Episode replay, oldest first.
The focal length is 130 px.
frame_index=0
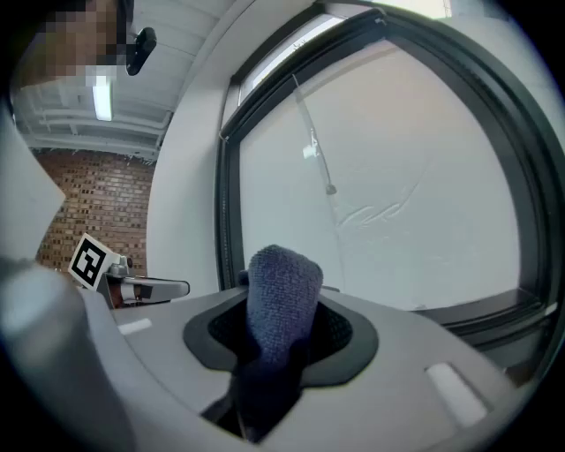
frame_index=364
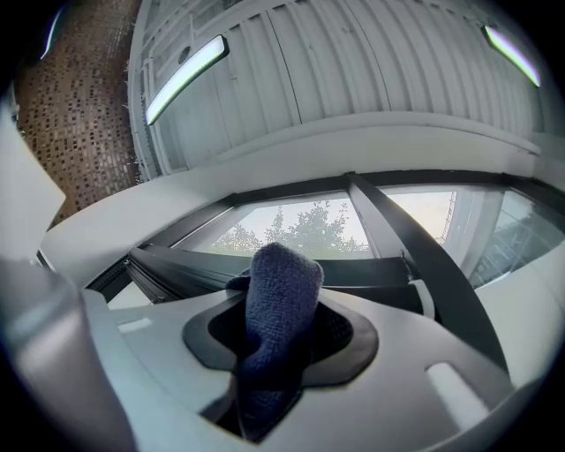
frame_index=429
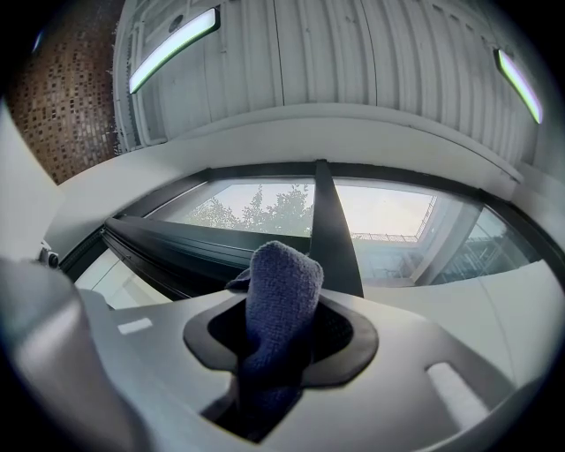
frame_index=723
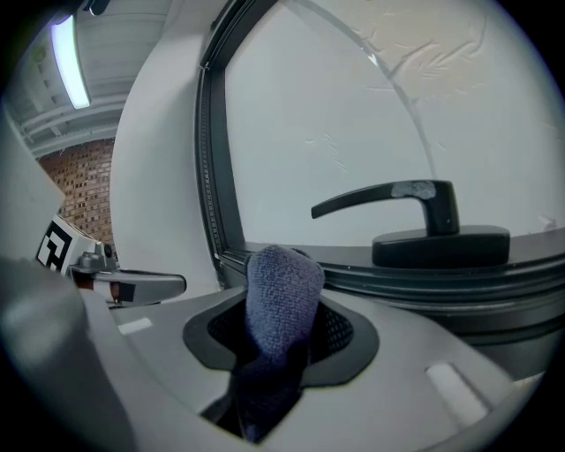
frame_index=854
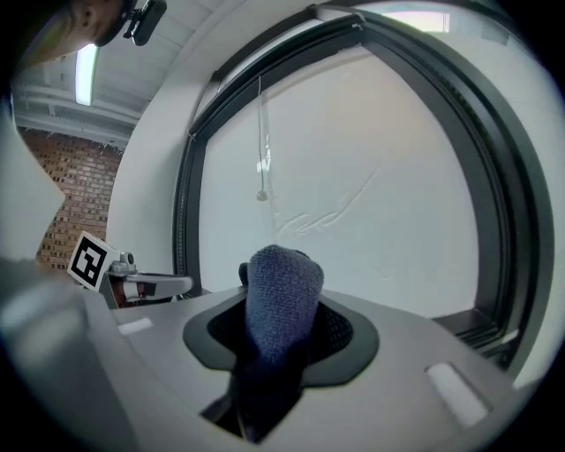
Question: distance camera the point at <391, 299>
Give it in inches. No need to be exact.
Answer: about 6 inches

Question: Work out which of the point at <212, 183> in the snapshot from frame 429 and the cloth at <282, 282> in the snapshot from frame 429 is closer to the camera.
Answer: the cloth at <282, 282> in the snapshot from frame 429

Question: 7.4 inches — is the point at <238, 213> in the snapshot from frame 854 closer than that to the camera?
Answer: nope

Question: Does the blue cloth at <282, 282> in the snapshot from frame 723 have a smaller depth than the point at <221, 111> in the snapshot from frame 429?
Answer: yep

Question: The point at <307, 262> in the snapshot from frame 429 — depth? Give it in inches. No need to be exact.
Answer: about 3 inches

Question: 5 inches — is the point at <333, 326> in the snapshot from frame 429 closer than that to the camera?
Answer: yep

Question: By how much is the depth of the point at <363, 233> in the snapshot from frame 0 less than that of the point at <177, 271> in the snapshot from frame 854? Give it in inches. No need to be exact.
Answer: 8 inches

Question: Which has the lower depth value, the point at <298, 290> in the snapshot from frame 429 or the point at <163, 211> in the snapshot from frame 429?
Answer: the point at <298, 290> in the snapshot from frame 429

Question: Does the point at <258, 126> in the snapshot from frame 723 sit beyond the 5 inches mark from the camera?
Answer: yep

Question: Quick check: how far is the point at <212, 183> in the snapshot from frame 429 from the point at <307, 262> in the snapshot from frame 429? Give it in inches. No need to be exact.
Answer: about 48 inches

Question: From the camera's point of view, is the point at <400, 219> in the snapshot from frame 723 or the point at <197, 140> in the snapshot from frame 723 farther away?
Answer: the point at <197, 140> in the snapshot from frame 723

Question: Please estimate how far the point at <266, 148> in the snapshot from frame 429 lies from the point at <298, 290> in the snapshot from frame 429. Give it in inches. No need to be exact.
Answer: about 39 inches

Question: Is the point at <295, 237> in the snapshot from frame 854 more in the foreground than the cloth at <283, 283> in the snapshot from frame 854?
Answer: nope

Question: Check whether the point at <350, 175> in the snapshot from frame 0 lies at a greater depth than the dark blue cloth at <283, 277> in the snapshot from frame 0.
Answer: yep

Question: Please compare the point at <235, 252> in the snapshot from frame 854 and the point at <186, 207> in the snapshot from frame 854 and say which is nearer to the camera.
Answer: the point at <235, 252> in the snapshot from frame 854

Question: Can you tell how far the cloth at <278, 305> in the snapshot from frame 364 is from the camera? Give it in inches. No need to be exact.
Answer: about 3 inches

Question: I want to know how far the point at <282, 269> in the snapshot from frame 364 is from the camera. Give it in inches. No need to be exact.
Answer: about 3 inches

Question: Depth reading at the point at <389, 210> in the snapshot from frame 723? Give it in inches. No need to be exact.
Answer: about 5 inches

